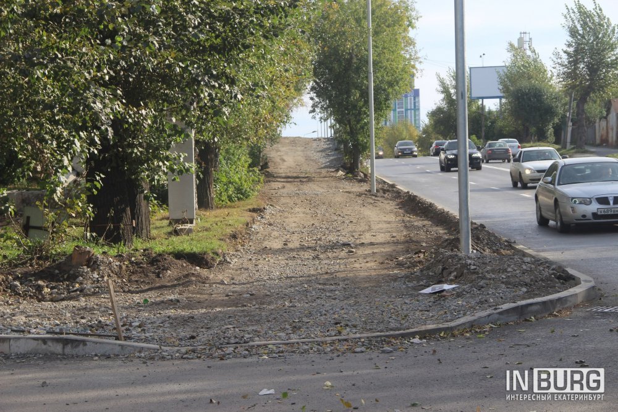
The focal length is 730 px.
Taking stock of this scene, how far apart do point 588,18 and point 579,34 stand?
159 centimetres

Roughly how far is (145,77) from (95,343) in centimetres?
567

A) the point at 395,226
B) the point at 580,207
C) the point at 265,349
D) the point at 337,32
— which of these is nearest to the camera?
the point at 265,349

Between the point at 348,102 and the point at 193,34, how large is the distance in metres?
25.9

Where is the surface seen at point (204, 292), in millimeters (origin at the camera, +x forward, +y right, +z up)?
(10359, -1478, -1225)

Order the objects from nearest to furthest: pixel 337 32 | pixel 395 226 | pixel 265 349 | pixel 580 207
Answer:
pixel 265 349 < pixel 580 207 < pixel 395 226 < pixel 337 32

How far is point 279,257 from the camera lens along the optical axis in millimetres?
13508

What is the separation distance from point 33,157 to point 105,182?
1920 millimetres

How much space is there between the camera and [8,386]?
6.02 m

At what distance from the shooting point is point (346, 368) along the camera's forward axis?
20.7 ft

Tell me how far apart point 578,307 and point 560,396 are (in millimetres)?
3388

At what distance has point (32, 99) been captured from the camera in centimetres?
1001

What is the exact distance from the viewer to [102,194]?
42.0 feet

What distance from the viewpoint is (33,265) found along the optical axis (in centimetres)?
1095

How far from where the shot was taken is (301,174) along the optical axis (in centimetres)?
4122

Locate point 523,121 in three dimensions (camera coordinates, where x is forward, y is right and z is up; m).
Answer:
(76.06, 22.24, 8.74)

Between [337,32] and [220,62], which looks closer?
[220,62]

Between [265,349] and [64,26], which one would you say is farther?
[64,26]

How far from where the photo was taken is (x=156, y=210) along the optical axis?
15.4 metres

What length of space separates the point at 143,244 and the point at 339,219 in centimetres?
780

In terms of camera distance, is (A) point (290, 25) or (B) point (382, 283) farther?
(A) point (290, 25)

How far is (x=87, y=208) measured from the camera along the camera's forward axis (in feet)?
37.8

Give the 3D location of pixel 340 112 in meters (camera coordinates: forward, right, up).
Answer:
(36.22, 1.57, 4.62)
